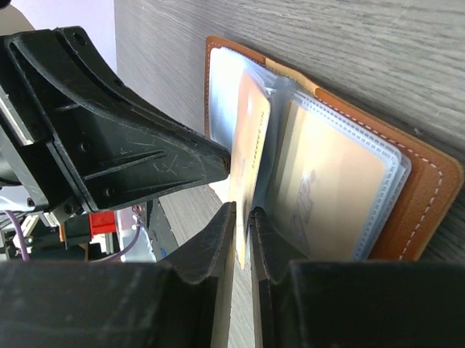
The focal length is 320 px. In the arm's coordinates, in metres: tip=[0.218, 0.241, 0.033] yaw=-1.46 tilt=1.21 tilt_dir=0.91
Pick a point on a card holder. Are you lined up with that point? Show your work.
Card holder: pixel (433, 185)
Where the gripper would land if lowered vertically: (243, 210)
Gap right in the picture ≈ 0.082 m
Gap up in the picture ≈ 0.026 m
Picture right, in the arm's axes = (cos(yaw), sin(yaw)) = (cos(-1.46), sin(-1.46)) = (0.111, -0.994)
Picture up, in the arm's axes = (-sin(yaw), cos(yaw)) = (0.994, 0.111)
Move = gap right · picture right + gap up · picture up = 0.082 · (0.111, -0.994) + 0.026 · (0.994, 0.111) = (0.035, -0.079) m
Target = tip + move = (0.218, 0.241) + (0.035, -0.079) = (0.253, 0.162) m
Length of the move = √(0.035² + (-0.079)²) = 0.086 m
Lined up (within 0.02 m)? 0.086 ≥ 0.02, so no
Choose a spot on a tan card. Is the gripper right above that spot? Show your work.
Tan card: pixel (254, 104)
Where the gripper would land if lowered vertically: (243, 210)
Gap right in the picture ≈ 0.010 m
Gap up in the picture ≈ 0.049 m
Picture right, in the arm's axes = (cos(yaw), sin(yaw)) = (cos(-1.46), sin(-1.46)) = (0.111, -0.994)
Picture up, in the arm's axes = (-sin(yaw), cos(yaw)) = (0.994, 0.111)
Move = gap right · picture right + gap up · picture up = 0.010 · (0.111, -0.994) + 0.049 · (0.994, 0.111) = (0.050, -0.005) m
Target = tip + move = (0.218, 0.241) + (0.050, -0.005) = (0.268, 0.236) m
Length of the move = √(0.050² + (-0.005)²) = 0.050 m
Lined up (within 0.02 m)? 0.050 ≥ 0.02, so no
